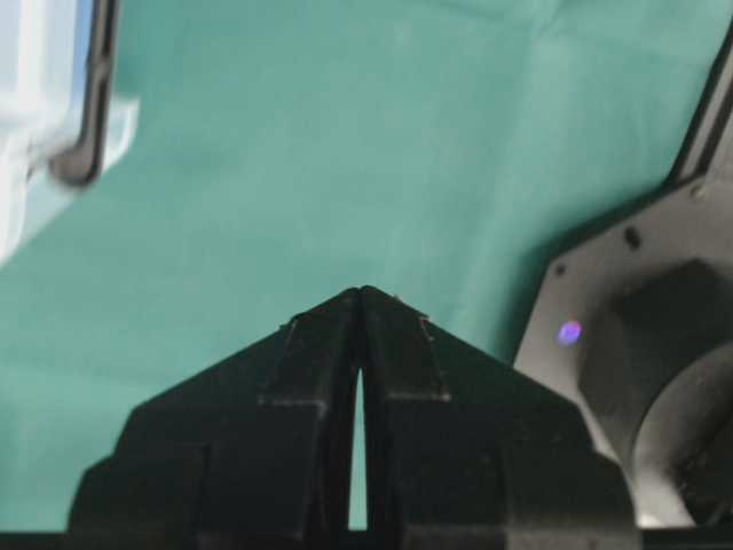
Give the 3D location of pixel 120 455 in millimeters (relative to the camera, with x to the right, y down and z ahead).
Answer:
(-26, 18, 80)

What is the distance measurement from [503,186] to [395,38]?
0.314ft

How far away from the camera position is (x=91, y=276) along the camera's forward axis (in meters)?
0.42

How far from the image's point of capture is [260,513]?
7.8 centimetres

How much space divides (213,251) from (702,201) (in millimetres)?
256

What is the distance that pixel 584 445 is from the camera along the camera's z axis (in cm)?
8.1

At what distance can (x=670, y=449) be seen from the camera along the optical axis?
0.42 meters

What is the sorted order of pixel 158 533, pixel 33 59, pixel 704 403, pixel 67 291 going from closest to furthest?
pixel 158 533 → pixel 33 59 → pixel 704 403 → pixel 67 291

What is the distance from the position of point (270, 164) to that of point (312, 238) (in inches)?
1.83

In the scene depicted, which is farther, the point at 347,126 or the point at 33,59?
the point at 347,126

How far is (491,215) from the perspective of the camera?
0.41 meters

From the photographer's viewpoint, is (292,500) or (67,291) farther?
(67,291)

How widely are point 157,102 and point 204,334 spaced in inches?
5.20

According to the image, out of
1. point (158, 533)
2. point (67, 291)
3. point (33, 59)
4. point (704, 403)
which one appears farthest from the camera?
point (67, 291)

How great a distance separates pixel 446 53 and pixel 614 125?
0.10m

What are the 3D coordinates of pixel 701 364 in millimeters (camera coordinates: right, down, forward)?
(164, 39, 361)

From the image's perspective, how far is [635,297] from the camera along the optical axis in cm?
39.2

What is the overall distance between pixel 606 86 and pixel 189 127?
0.706ft

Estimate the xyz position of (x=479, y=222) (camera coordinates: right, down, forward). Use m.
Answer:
(0.064, -0.034, 0.406)

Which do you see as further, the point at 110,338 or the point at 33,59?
the point at 110,338

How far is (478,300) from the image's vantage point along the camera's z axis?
1.389 ft

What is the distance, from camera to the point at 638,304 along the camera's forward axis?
0.39m

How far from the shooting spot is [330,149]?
0.39 meters
